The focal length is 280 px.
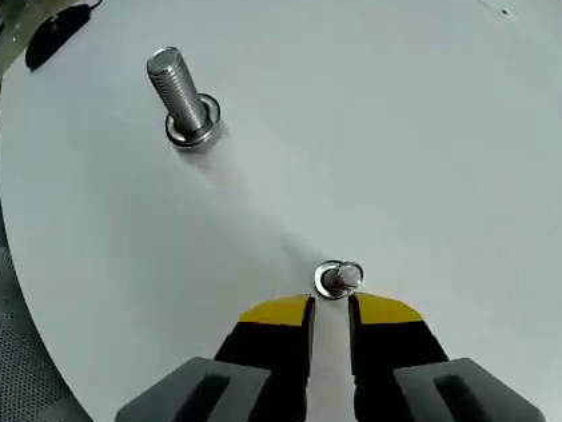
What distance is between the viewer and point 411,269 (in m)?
0.140

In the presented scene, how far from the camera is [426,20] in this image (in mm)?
199

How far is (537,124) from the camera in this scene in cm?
16.0

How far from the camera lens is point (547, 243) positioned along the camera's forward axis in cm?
13.3

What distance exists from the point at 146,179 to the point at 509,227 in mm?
237

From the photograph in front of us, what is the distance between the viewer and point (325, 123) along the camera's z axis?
16.9 cm

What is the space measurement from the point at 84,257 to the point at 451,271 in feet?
0.744

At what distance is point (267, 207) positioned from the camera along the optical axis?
0.511 ft

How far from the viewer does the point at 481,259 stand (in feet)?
0.450

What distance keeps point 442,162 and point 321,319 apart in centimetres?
12.1

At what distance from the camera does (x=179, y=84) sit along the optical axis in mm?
120

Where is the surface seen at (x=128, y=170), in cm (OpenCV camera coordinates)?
(-10.3, -2.3, 16.9)

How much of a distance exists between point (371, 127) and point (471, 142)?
7.5 cm

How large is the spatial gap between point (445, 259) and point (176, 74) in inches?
6.72

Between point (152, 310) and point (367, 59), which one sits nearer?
point (152, 310)

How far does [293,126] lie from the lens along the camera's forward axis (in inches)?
6.68

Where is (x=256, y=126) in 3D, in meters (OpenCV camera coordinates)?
(-0.016, -0.052, 0.171)

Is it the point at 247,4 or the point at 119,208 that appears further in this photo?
the point at 247,4

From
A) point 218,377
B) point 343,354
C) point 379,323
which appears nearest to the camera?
point 218,377

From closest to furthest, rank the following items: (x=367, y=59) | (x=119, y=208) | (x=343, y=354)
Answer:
(x=343, y=354)
(x=119, y=208)
(x=367, y=59)

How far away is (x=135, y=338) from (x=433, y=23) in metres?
0.348

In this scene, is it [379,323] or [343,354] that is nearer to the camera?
[379,323]

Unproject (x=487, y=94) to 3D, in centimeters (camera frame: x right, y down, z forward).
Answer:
(16.8, -9.2, 17.1)
